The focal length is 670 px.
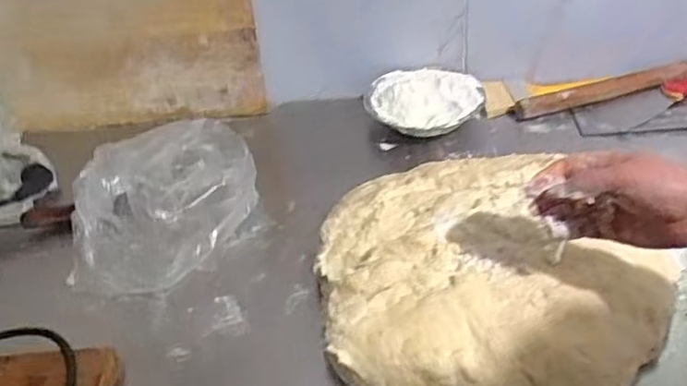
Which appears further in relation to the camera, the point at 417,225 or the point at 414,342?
the point at 417,225

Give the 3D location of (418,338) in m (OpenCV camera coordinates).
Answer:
(0.060, 0.116, 0.534)

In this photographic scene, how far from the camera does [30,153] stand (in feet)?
2.85

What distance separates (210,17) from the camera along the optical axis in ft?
2.83

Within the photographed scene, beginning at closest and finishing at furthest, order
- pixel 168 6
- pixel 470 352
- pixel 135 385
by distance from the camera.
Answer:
pixel 470 352
pixel 135 385
pixel 168 6

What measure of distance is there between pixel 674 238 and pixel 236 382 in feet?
1.23

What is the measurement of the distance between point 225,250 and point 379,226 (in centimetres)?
17.2

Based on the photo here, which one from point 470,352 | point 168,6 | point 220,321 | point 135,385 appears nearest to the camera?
point 470,352

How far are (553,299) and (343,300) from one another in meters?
0.17

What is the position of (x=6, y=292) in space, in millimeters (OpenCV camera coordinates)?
(-346, 102, 685)

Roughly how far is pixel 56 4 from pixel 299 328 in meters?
0.54

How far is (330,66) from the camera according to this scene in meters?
0.93

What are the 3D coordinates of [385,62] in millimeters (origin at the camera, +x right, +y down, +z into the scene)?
(60, -186, 949)

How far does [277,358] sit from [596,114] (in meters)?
0.52

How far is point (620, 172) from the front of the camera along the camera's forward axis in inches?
18.31

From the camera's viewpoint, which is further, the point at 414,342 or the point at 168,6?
the point at 168,6

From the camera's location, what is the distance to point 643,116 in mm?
838

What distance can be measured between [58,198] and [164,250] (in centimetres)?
24.4

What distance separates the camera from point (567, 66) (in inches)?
35.93

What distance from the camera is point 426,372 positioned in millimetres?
523

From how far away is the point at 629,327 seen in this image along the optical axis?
542 mm

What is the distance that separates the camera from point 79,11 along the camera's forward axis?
863 mm

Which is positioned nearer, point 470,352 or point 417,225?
point 470,352
